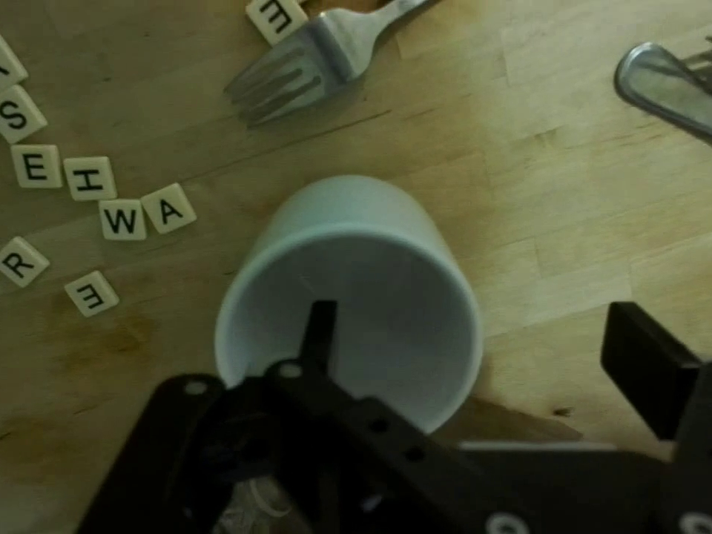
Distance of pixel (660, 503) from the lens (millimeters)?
Maybe 72 mm.
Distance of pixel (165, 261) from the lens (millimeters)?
Maybe 260 mm.
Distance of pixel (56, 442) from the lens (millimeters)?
Maybe 301 mm.
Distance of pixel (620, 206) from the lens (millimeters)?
Maybe 251 mm.
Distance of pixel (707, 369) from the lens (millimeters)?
Maybe 118 mm.
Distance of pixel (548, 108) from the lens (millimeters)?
Maybe 234 mm.
